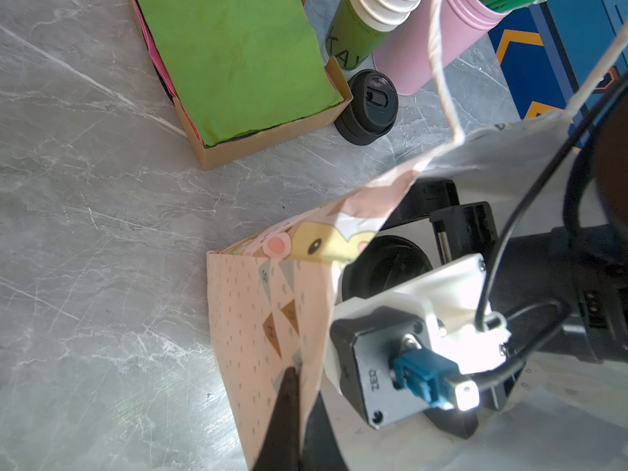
Q1. Please give distance of the worktop near [54, 245] from the spot at [316, 149]. Report lengths in centimeters.
A1. 32.0

Q2. Let me know the depth of the spot at [86, 73]. Report lengths in centimeters.
A2. 28.1

Q3. i need the depth for the worktop near [54, 245]
Report lengths in centimeters.
A3. 25.2

Q4. How far is the green napkin near [238, 69] away from the spot at [86, 73] (centimeters)?
A4. 16.9

Q5. Ranking the spot at [499, 83] and the spot at [101, 449] by distance from the camera, which comes out farther?
A5. spot at [499, 83]

Q6. Q: distance between the spot at [360, 404] and the spot at [101, 449] (centimeters)?
A6. 30.2

